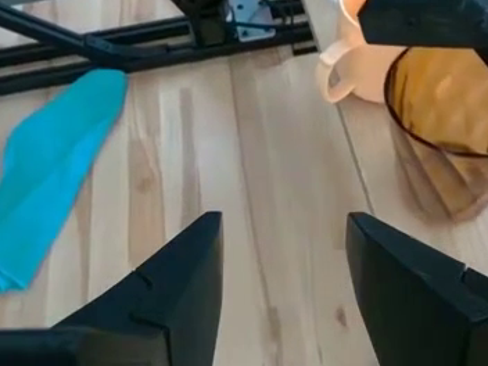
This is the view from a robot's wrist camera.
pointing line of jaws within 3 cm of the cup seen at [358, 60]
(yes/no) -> no
